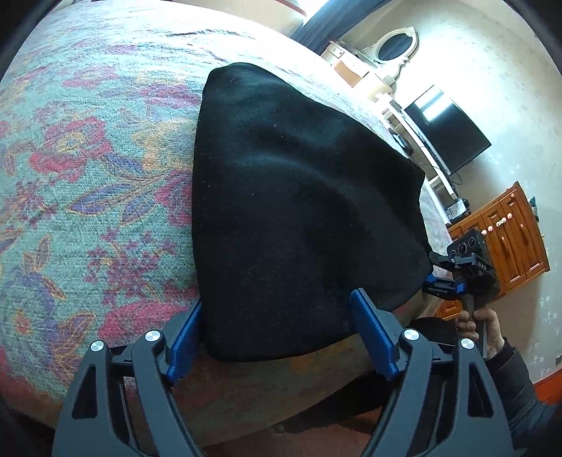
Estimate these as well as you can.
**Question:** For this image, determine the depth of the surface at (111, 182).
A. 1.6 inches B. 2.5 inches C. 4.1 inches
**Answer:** C.

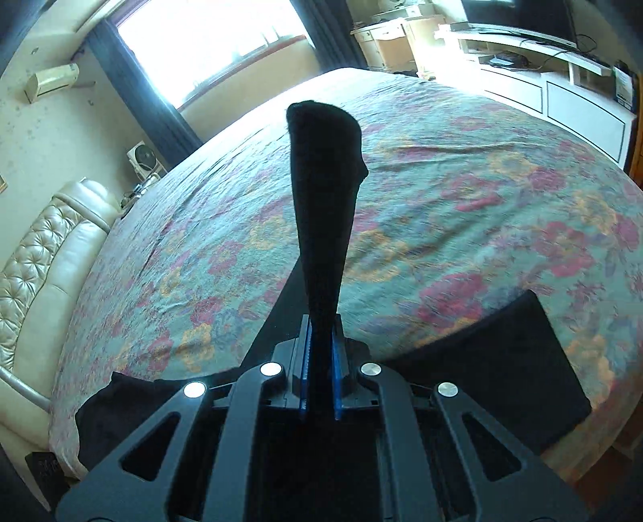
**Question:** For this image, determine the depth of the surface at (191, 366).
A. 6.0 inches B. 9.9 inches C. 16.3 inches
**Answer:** B.

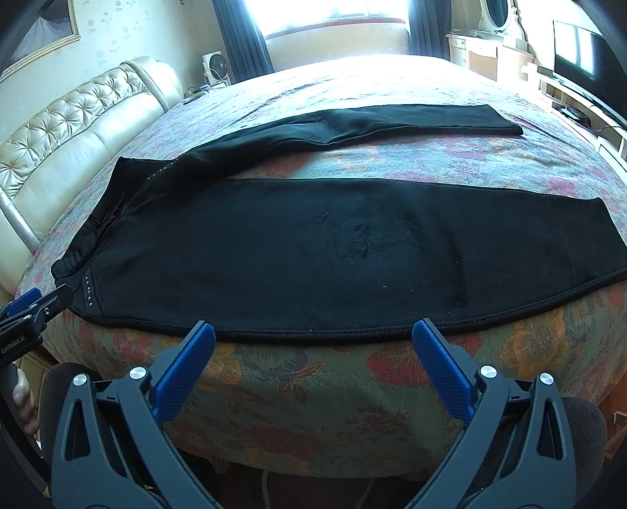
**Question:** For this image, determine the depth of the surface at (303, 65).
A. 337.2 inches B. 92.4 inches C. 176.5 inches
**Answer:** B.

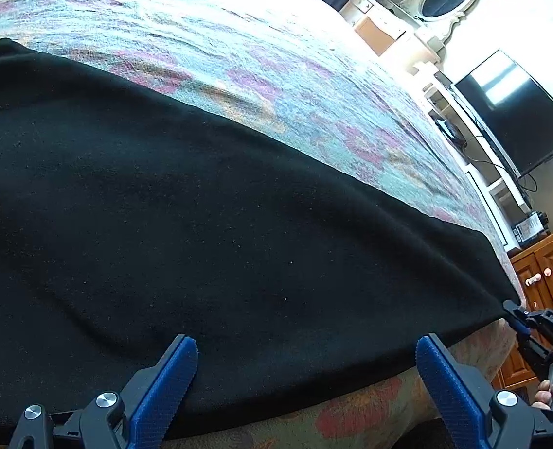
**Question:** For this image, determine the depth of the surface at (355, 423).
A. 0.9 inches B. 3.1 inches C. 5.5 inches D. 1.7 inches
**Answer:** C.

